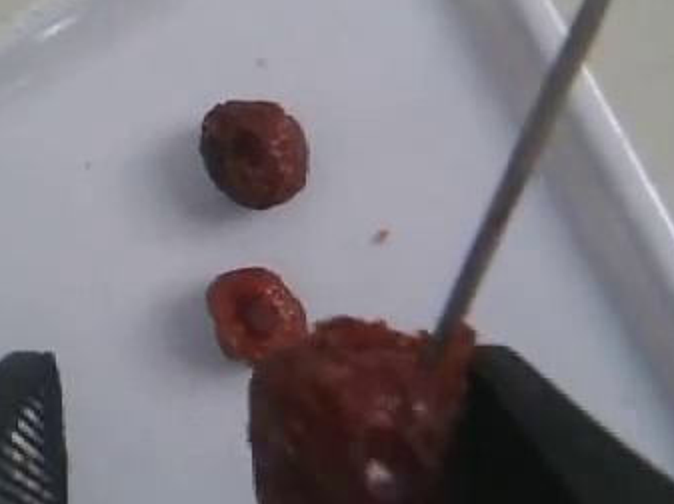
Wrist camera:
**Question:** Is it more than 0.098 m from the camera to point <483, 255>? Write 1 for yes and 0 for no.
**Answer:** 1

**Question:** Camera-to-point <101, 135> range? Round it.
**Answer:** 0.25 m.

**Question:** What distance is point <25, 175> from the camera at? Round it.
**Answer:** About 0.25 m.

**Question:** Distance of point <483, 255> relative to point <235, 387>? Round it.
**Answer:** ~0.07 m

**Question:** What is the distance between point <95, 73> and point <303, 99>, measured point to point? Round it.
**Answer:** Looks like 0.06 m.

